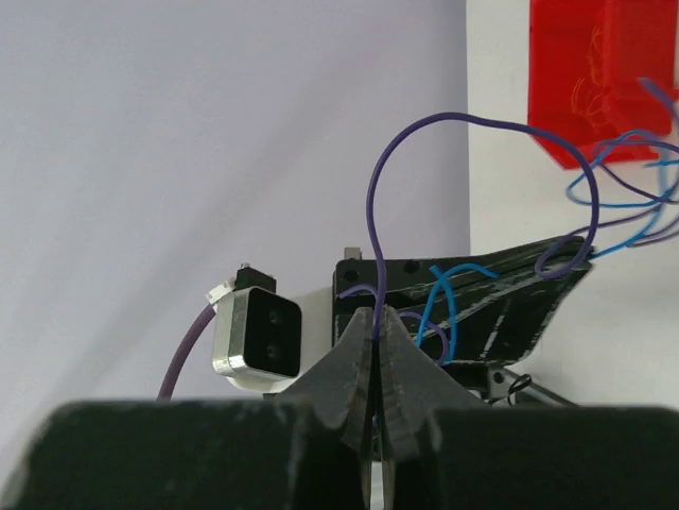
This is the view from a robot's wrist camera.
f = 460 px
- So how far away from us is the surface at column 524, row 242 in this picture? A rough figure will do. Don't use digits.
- sixty-two centimetres
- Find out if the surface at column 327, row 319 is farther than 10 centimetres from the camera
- yep
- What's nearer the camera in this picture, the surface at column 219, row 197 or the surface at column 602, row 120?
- the surface at column 602, row 120
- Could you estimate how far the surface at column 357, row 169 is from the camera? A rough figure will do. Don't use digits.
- eighty centimetres
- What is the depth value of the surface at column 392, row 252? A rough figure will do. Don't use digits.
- eighty-two centimetres
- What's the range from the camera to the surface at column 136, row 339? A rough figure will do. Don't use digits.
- seventy-six centimetres
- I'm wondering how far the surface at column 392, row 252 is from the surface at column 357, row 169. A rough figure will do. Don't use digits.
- sixteen centimetres
